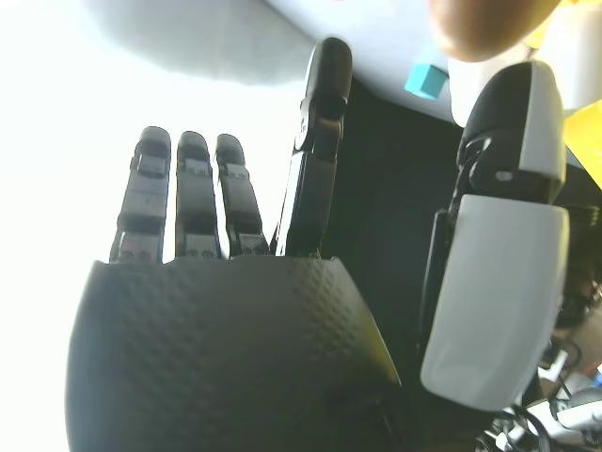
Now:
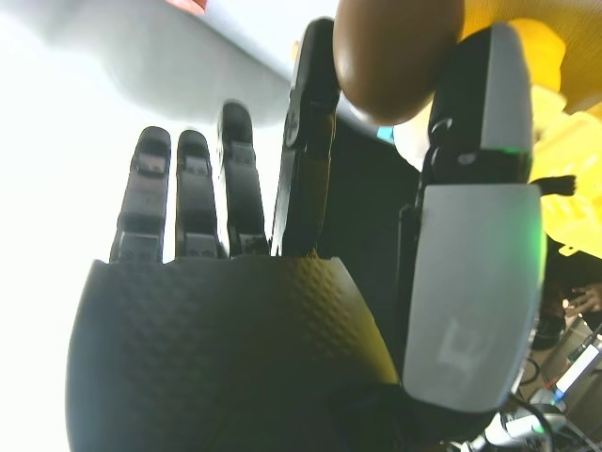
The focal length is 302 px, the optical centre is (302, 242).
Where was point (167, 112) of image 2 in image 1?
[165, 68]
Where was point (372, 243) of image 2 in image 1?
[396, 216]
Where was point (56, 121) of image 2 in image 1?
[34, 72]
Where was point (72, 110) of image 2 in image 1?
[52, 58]
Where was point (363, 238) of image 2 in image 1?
[386, 211]
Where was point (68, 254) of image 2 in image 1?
[63, 228]
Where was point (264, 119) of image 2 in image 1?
[277, 75]
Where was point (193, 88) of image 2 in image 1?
[193, 34]
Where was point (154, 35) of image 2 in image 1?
out of view
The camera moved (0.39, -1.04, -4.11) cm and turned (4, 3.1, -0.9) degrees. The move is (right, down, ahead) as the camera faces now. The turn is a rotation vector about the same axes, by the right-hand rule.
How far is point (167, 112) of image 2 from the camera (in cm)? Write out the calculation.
Match in image 1: (165, 68)
Lens distortion: too large to triangulate
Depth by eye ~ 31.7 cm
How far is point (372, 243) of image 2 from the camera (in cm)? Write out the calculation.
Match in image 1: (396, 216)
Lens distortion: small
Corrected for the turn = (396, 216) rotated by (-4, -3.1, 0.9) degrees = (378, 239)
Parallax in x = 378 - 372 = 6 px, too small to triangulate
Depth by eye ~ 72.7 cm
